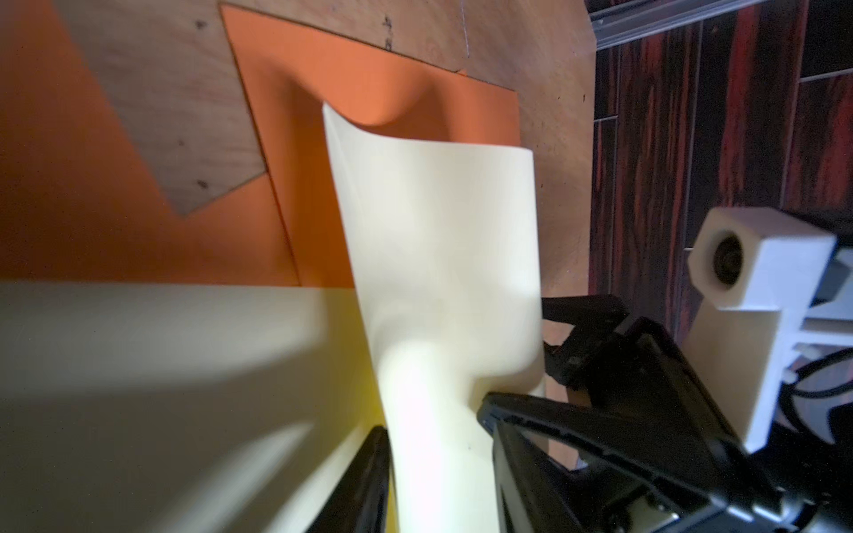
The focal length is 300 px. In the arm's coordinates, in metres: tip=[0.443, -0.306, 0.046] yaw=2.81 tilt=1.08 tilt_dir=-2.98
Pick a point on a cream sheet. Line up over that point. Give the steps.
Cream sheet: pixel (438, 231)
Where the gripper would land: (400, 425)
Error right in the image ≈ 0.010 m
Error up in the image ≈ 0.063 m
Image right, in the arm's axes = (cos(yaw), sin(yaw)) = (cos(2.81), sin(2.81)) = (-0.946, 0.326)
Image up, in the arm's axes = (-sin(yaw), cos(yaw)) = (-0.326, -0.946)
Move = error right × image right + error up × image up = 0.010 × (-0.946, 0.326) + 0.063 × (-0.326, -0.946) = (-0.030, -0.056) m
Target = tip + move = (0.443, -0.306) + (-0.030, -0.056) = (0.413, -0.362) m
Length of the move = √((-0.030)² + (-0.056)²) = 0.064 m
Lined up before the move (within 0.02 m)? 0.064 ≥ 0.02, so no
